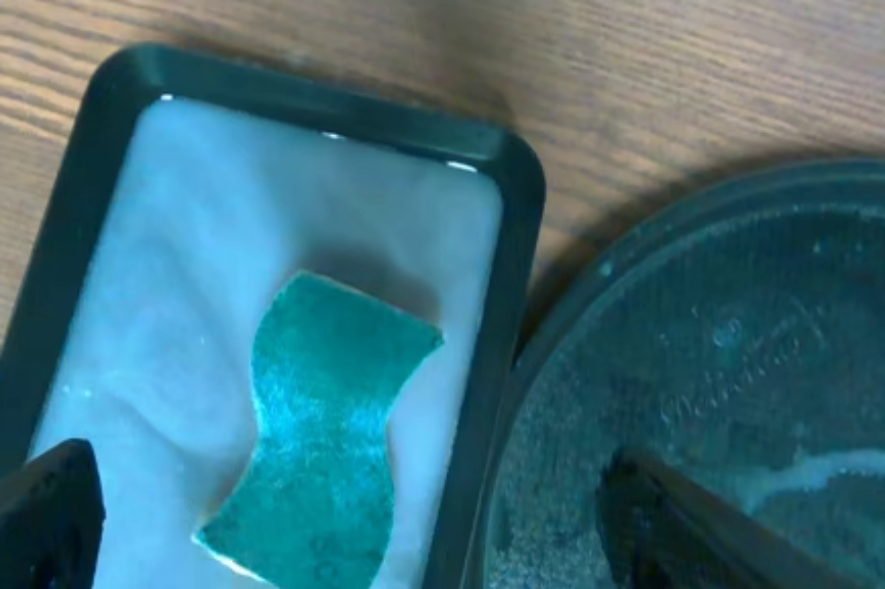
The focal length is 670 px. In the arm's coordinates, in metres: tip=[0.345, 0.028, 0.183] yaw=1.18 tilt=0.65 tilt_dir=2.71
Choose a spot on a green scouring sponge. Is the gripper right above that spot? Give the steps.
Green scouring sponge: at (298, 526)
Spot straight below the gripper: (332, 411)
Gap right in the image: about -0.012 m
Gap up in the image: about -0.043 m
Image right, in the arm's axes = (cos(yaw), sin(yaw)) = (cos(1.18), sin(1.18)) = (0.381, 0.925)
Image up, in the arm's axes = (-sin(yaw), cos(yaw)) = (-0.925, 0.381)
Move = gap right * image right + gap up * image up = -0.012 * (0.381, 0.925) + (-0.043) * (-0.925, 0.381) = (0.035, -0.027) m
New position = tip + move = (0.345, 0.028) + (0.035, -0.027) = (0.380, 0.001) m
Length of the move = sqrt(0.035^2 + (-0.027)^2) = 0.044 m
Lined up (within 0.02 m)? 0.044 >= 0.02, so no
